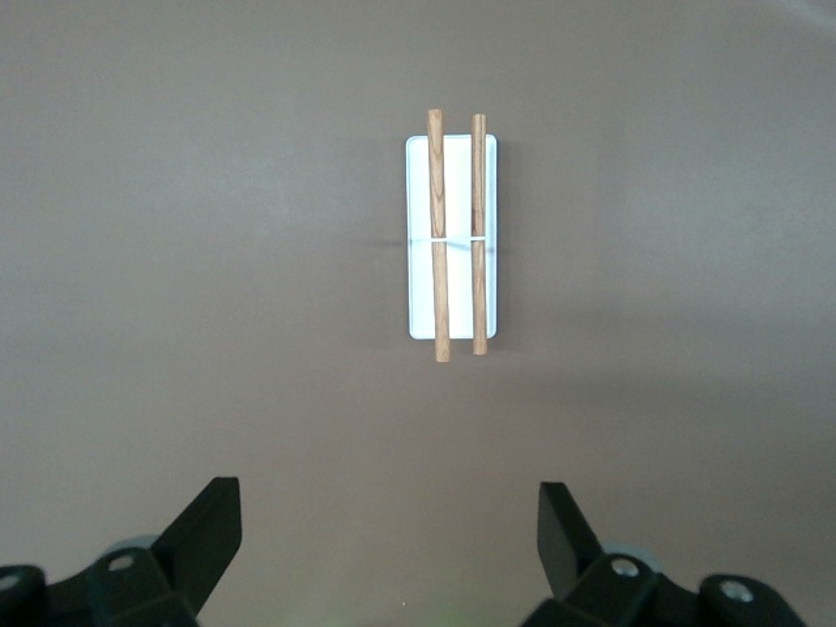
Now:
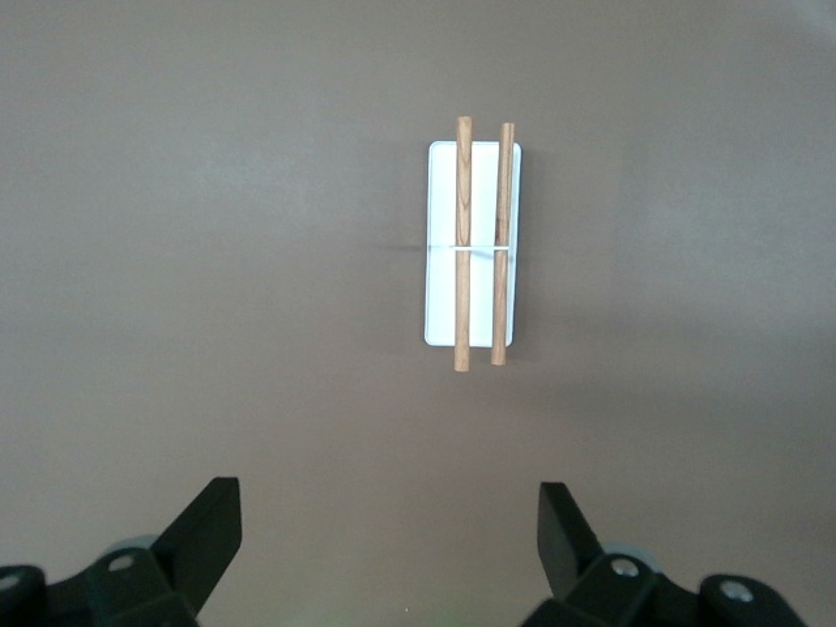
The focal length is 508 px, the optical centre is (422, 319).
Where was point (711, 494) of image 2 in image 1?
[702, 478]
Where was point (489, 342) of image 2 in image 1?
[470, 333]
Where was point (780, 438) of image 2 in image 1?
[769, 419]
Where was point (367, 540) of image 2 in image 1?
[361, 535]
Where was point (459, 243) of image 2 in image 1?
[434, 235]
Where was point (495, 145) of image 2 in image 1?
[468, 137]
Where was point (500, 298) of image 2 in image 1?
[480, 289]
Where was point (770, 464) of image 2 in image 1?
[759, 445]
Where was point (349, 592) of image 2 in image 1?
[345, 588]
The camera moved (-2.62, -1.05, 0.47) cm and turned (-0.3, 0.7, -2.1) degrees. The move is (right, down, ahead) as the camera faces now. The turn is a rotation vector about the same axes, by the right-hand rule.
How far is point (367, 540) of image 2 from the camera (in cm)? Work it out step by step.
In image 1: (361, 535)
Lens distortion: small
Corrected for the turn = (361, 535) rotated by (0.3, -0.7, 2.1) degrees = (347, 530)
Parallax in x = 347 − 367 = -20 px
Pixels from centre = 347 − 422 = -75 px
Depth = (focal length × move right − pixels from centre × move ahead) ÷ parallax = (508 × (-2.62) − (-75) × 0.47) ÷ (-20) = (-1330.96 − (-35.25)) ÷ (-20) = -1295.71 ÷ (-20) = 64.8 cm
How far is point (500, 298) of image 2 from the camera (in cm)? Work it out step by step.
In image 1: (480, 289)
Lens distortion: small
Corrected for the turn = (480, 289) rotated by (0.3, -0.7, 2.1) degrees = (475, 288)
Parallax in x = 475 − 500 = -25 px
Pixels from centre = 475 − 422 = 53 px
Depth = (focal length × move right − pixels from centre × move ahead) ÷ parallax = (508 × (-2.62) − 53 × 0.47) ÷ (-25) = (-1330.96 − 24.91) ÷ (-25) = -1355.87 ÷ (-25) = 54.2 cm
